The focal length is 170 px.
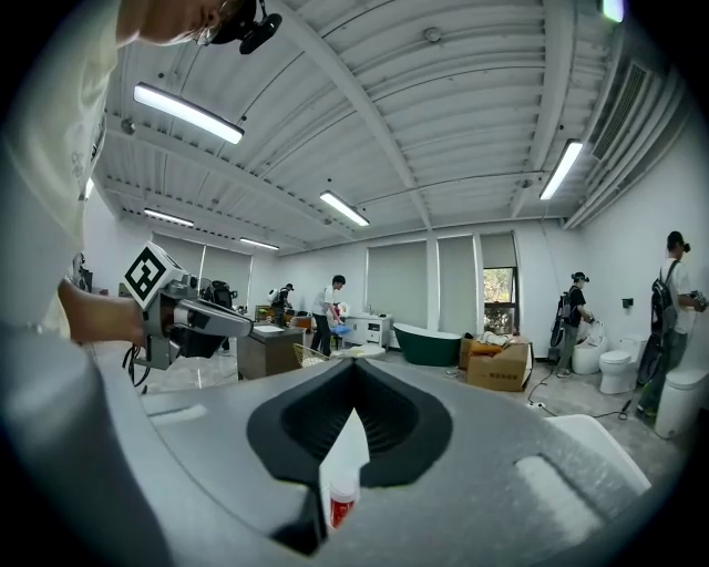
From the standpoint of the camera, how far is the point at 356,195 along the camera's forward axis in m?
2.594

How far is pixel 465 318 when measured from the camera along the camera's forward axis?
114.77 inches

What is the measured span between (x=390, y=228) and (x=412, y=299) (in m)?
1.645

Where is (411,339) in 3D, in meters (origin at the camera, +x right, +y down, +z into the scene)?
(0.949, 0.988, 2.713)

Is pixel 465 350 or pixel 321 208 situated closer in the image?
pixel 465 350

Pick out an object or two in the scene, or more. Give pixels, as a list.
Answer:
- bottle [343, 502]

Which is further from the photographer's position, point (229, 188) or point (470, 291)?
point (470, 291)

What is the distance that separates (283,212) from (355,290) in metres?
2.496

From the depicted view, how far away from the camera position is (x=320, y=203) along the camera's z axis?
2863 millimetres

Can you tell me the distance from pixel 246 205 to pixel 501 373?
4.933 metres

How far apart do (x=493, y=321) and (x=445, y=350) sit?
1.302 m

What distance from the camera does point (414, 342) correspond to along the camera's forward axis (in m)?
2.681

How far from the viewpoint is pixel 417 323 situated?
3416mm

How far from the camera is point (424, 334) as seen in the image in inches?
105.88

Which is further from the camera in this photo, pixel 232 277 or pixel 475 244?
pixel 232 277

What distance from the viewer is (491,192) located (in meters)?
2.018

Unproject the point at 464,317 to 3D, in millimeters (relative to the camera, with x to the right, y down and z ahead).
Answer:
(2134, 699, 2933)

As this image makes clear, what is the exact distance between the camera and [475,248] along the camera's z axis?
2.864 m
